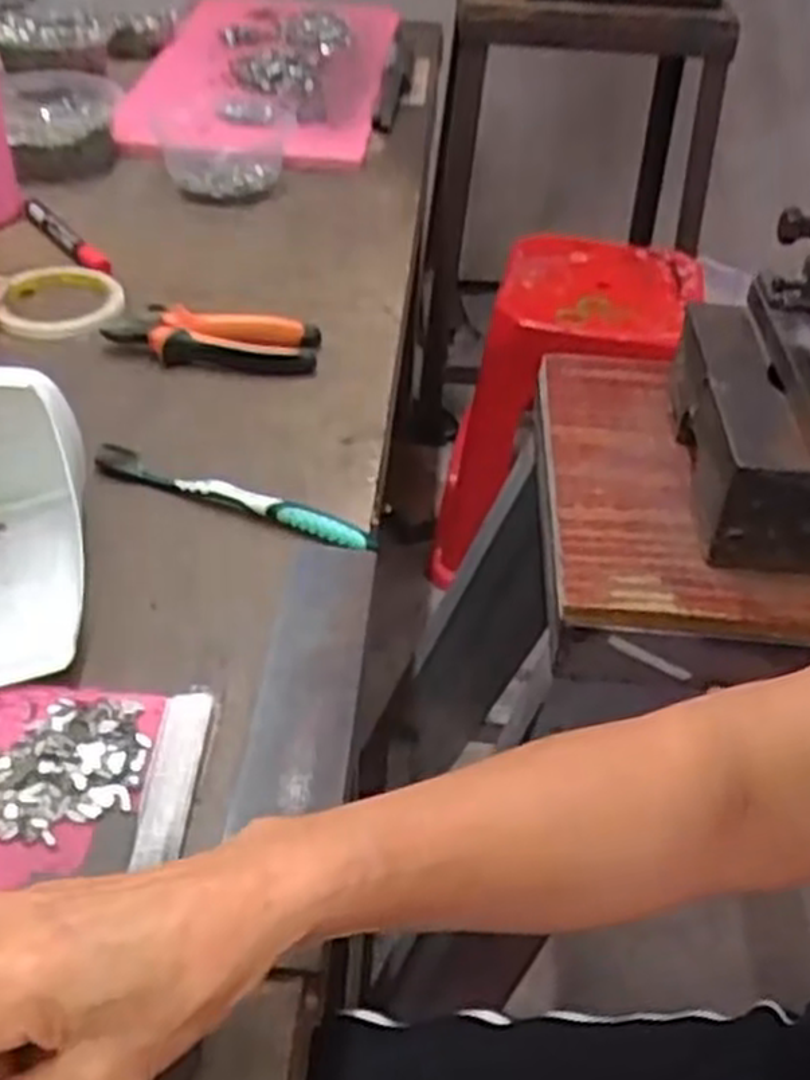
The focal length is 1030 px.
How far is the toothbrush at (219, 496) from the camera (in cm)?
61.7
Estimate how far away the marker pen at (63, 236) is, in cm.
86.8
